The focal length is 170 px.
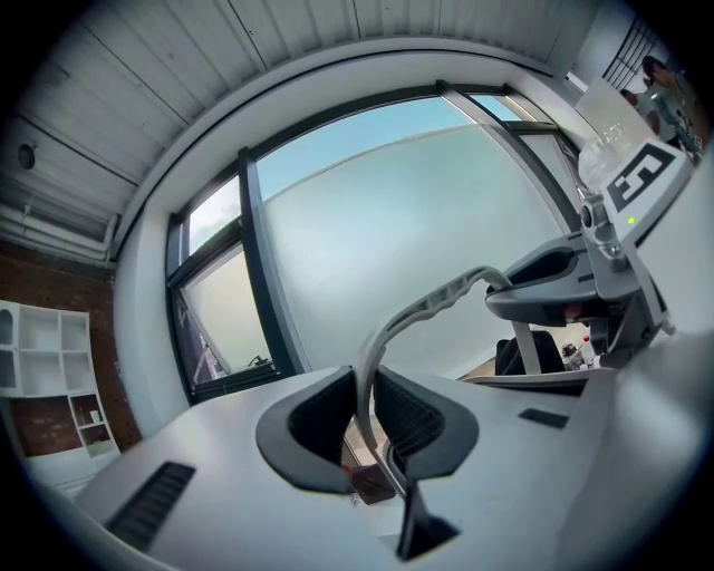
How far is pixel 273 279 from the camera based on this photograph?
730 millimetres

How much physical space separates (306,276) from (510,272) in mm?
736

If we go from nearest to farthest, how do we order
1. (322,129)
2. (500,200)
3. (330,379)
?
(330,379) → (500,200) → (322,129)

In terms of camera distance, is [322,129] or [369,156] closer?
[369,156]

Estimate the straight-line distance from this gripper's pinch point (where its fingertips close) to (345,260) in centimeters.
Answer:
65.2

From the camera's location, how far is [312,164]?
85.3 centimetres

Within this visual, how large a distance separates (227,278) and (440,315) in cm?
117.6

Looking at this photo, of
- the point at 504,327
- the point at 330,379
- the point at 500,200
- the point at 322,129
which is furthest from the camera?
the point at 322,129

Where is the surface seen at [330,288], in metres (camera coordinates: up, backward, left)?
(-0.016, -0.731, 0.128)

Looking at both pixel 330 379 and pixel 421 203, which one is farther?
pixel 421 203

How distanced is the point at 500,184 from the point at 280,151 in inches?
54.52

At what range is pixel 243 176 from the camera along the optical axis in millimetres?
799

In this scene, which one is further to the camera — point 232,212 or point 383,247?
point 232,212

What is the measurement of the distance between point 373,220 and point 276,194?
0.599m

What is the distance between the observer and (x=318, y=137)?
888mm

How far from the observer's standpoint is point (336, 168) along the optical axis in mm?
815

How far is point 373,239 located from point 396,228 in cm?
11.7

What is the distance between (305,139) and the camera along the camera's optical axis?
2.965 feet

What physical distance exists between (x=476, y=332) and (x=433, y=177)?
0.762 m

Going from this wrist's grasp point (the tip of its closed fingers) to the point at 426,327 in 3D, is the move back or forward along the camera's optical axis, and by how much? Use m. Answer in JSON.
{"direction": "forward", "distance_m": 0.537}

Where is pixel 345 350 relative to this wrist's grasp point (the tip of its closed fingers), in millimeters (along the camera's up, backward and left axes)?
(-227, -575, 70)

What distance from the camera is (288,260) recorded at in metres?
0.780

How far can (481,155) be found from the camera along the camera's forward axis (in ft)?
2.328

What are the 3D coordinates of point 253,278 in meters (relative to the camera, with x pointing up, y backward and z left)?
(0.029, -0.678, 0.471)

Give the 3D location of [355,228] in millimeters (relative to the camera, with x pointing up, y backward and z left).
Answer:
(261, -751, 21)

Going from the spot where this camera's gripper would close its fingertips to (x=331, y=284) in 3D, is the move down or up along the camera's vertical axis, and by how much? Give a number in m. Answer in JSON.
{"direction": "up", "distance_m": 0.053}

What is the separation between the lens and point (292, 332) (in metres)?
0.693
